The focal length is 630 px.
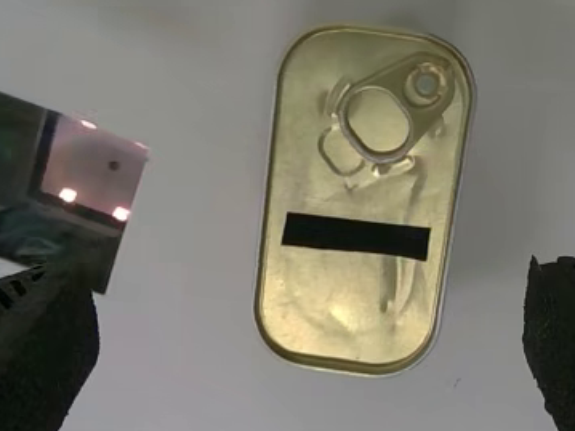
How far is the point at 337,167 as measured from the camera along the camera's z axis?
18.0cm

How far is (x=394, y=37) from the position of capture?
0.570 ft

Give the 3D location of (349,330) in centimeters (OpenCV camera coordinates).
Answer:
(1.9, 3.4, 18.5)

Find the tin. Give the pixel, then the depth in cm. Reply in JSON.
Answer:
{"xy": [357, 285], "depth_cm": 18.4}

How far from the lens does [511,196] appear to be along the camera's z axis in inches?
8.78

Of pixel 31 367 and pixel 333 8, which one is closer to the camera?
pixel 31 367

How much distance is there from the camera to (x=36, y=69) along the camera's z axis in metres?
0.238

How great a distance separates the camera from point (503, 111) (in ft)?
0.717

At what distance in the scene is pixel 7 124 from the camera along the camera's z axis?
0.243m

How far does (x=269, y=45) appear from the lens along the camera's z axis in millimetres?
226

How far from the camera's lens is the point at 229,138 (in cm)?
23.3

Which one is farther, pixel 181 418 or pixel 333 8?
pixel 181 418

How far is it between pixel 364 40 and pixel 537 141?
84 millimetres

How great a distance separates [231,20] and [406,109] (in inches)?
3.25

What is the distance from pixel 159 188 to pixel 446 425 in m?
0.143

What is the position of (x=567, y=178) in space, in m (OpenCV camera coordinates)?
(0.102, -0.014, 0.219)

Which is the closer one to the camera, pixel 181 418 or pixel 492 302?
pixel 492 302

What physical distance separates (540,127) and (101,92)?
15.8cm
